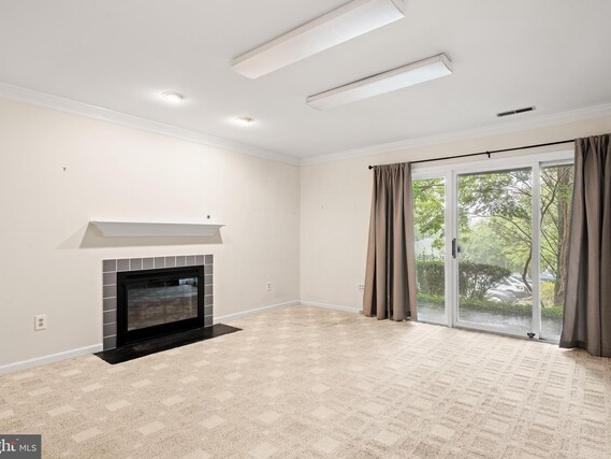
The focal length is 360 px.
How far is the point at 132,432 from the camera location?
2.15 m

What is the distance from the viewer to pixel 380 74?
2867mm

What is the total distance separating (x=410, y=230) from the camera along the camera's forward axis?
4.80 m

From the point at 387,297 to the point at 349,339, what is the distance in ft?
3.88

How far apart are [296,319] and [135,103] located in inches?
128

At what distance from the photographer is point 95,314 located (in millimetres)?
3655

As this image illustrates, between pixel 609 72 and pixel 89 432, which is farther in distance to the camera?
pixel 609 72

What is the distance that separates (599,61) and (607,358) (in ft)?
8.76

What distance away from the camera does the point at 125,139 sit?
12.8 feet

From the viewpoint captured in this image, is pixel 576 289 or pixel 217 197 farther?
pixel 217 197

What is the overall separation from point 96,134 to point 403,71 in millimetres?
3061

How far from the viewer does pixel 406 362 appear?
3.29 m

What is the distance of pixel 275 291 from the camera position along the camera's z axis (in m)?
5.62

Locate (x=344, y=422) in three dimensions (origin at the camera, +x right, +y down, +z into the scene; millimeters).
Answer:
(246, 1227, 2253)

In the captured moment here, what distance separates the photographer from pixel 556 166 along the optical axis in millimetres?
3917

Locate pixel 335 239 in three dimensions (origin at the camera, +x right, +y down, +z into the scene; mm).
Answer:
(482, 154, 5670)

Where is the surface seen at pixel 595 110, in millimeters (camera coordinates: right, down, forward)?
(2933, -1206, 3553)

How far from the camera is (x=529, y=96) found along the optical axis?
10.8 ft

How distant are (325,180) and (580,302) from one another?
144 inches

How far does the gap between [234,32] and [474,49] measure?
165cm

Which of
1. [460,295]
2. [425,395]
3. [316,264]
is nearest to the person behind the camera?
[425,395]

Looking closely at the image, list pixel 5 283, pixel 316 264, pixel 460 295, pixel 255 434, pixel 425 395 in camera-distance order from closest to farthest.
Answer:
1. pixel 255 434
2. pixel 425 395
3. pixel 5 283
4. pixel 460 295
5. pixel 316 264

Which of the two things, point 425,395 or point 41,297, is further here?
point 41,297
